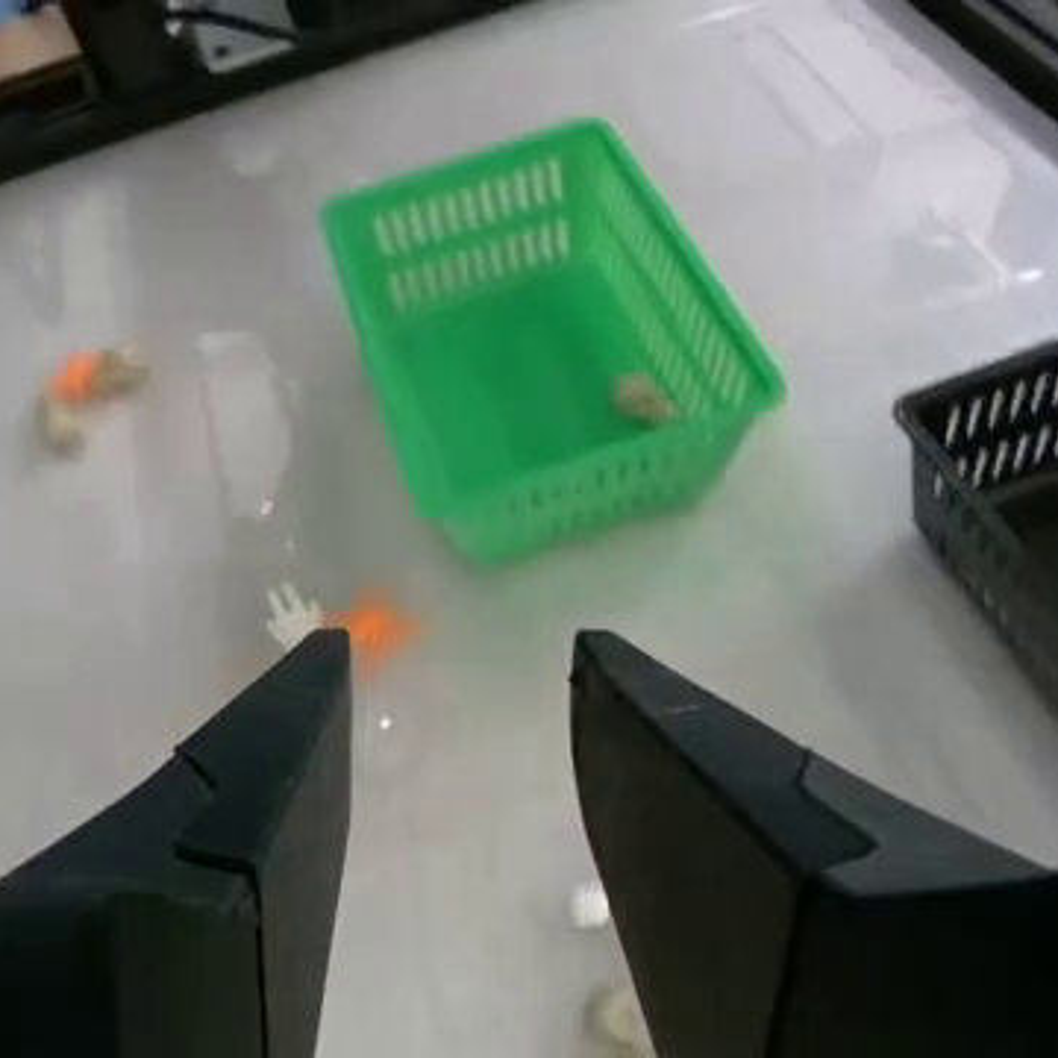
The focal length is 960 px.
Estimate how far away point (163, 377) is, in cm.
41.0
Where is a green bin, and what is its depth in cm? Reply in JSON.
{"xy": [545, 324], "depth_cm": 38.1}
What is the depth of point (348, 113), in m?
0.50
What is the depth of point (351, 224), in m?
0.36
